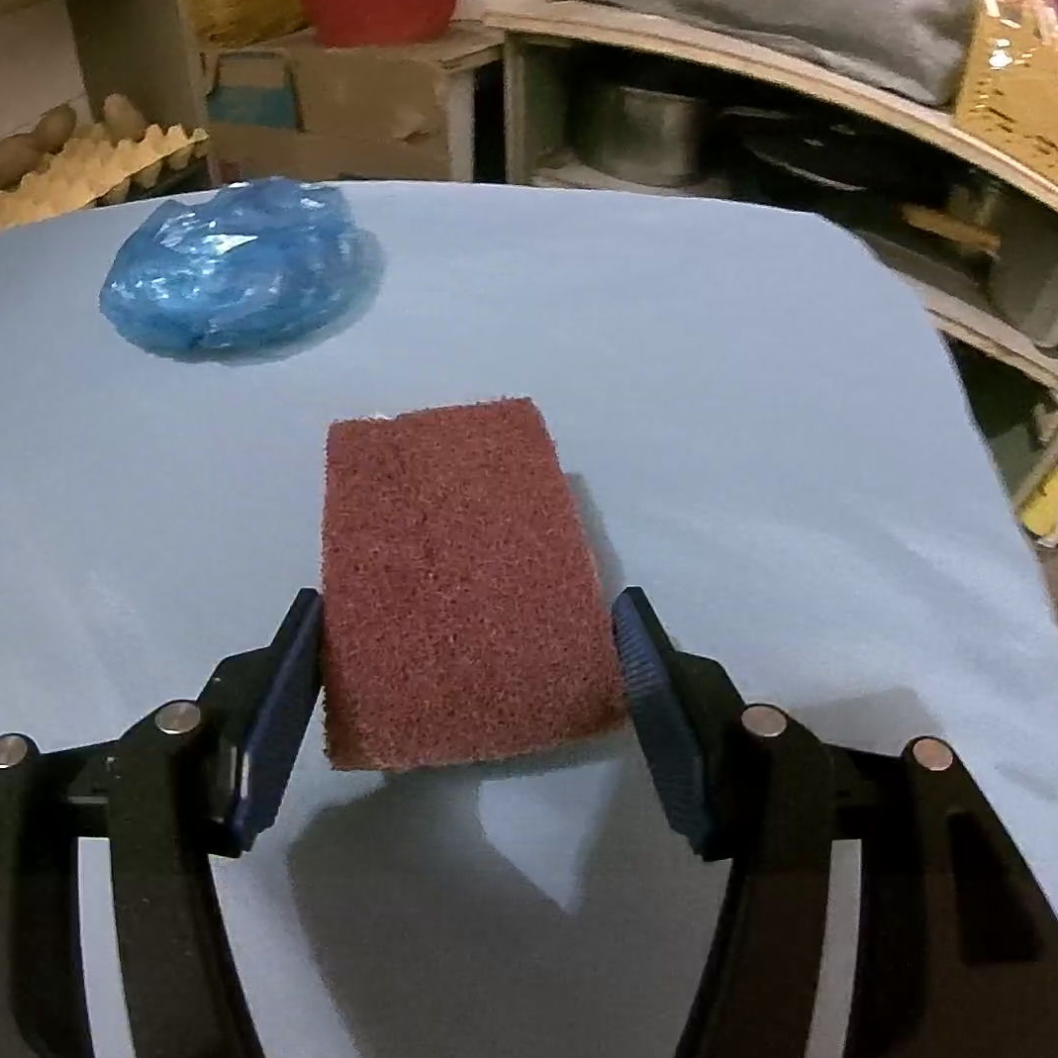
Imagine arms parked at each side of the frame. Which arm, left or right, would need to stretch less to reach the crumpled blue plastic bag located at 242,282?
Left.
Which way should the crumpled blue plastic bag located at 242,282 slide to get farther from the centre of the photo, left or right?
Left.
